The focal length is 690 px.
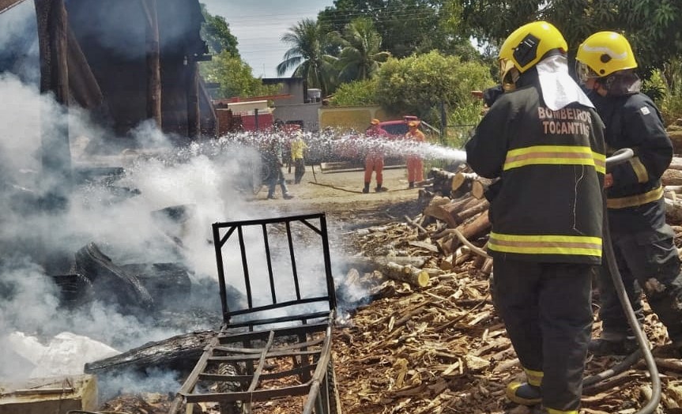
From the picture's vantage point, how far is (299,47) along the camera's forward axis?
54.5 m

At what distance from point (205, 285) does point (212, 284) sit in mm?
82

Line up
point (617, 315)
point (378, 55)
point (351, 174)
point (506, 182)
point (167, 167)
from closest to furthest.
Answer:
point (506, 182) → point (617, 315) → point (167, 167) → point (351, 174) → point (378, 55)

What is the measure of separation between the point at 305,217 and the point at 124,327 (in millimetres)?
2669

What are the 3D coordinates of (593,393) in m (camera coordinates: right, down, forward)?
(1.41, 1.04, 3.85)

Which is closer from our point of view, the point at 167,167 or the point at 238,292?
the point at 238,292

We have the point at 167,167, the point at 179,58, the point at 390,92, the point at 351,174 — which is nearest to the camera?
the point at 167,167

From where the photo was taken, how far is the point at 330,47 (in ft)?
172

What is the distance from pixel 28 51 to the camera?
773 centimetres

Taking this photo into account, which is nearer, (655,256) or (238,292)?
(655,256)

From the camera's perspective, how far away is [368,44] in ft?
152

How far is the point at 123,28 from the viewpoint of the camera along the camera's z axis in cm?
1132

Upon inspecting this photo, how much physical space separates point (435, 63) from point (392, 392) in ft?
93.7

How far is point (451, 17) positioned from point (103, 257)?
9057 mm

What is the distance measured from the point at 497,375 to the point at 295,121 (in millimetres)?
26226

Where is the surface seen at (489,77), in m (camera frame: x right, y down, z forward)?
(6.76, -5.92, 31.45)

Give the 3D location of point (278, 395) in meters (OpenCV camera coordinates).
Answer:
(-0.30, 0.89, 3.26)

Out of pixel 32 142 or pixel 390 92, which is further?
pixel 390 92

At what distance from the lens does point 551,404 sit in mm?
3318

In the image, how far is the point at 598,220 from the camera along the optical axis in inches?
131

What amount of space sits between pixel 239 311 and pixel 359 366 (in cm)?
144

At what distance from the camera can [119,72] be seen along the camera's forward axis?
1196 cm

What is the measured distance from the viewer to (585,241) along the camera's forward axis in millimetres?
3245
